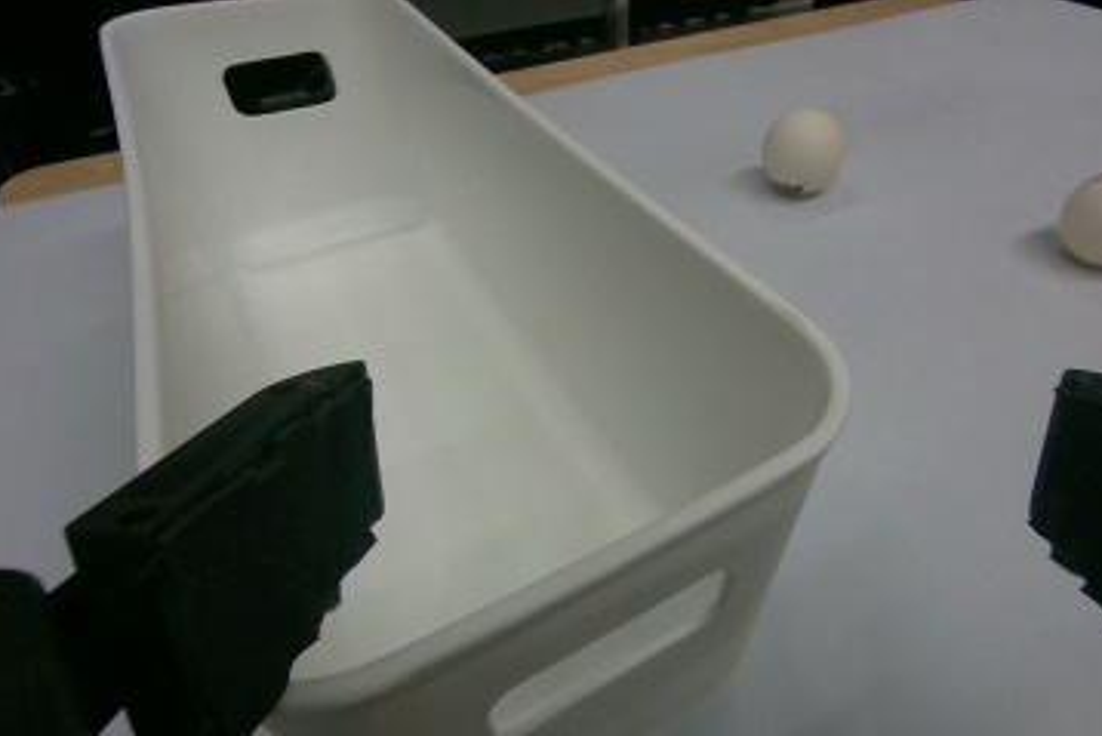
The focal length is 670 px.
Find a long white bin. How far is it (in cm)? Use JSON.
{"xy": [789, 358], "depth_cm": 11.6}
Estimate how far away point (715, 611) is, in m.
0.118
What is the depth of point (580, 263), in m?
0.181
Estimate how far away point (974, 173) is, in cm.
35.9
